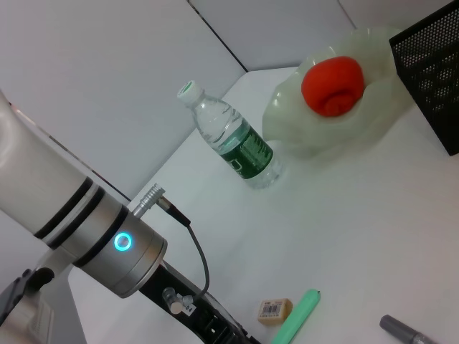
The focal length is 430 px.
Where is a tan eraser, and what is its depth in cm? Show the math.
Location: (274, 309)
Opposite edges: (258, 312), (290, 312)
Apparent span = 290 - 258 = 32 px
Physical span ≈ 3.4 cm
Distance from the camera = focal length · physical span / apparent span = 430 · 3.4 / 32 = 45.7 cm
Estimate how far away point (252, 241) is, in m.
0.56
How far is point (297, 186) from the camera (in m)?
0.57
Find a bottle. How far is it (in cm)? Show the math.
Location: (237, 140)
Opposite edges: (184, 85), (273, 182)
Apparent span = √((273 - 184)² + (182 - 85)²) = 132 px
Physical span ≈ 18.2 cm
Distance from the camera = focal length · physical span / apparent span = 430 · 18.2 / 132 = 59.3 cm
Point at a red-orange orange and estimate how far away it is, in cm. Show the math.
Location: (333, 87)
Opposite edges: (305, 99), (363, 75)
Apparent span = √((363 - 305)² + (99 - 75)²) = 63 px
Physical span ≈ 8.3 cm
Distance from the camera = focal length · physical span / apparent span = 430 · 8.3 / 63 = 56.7 cm
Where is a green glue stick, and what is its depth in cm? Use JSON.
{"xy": [295, 326], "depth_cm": 40.6}
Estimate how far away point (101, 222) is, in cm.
35.3
